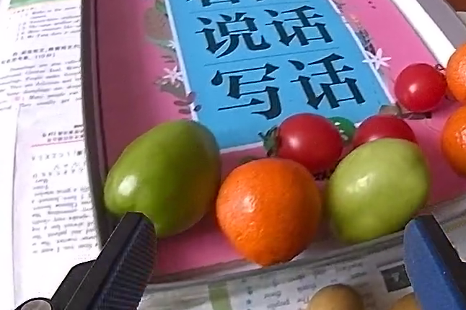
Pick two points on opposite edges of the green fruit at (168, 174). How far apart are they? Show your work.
True size ≈ 4.0 cm
Edge pixels: (123, 151), (214, 199)
Apparent size = √((214 - 123)² + (199 - 151)²) = 103 px
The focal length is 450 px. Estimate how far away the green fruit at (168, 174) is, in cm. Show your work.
Depth = focal length · true size / apparent size = 450 · 4.0 / 103 = 17.5 cm
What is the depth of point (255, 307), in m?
0.18
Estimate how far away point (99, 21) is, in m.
0.27
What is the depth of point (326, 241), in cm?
18.4
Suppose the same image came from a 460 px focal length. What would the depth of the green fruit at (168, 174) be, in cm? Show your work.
Depth = focal length · true size / apparent size = 460 · 4.0 / 103 = 17.9 cm
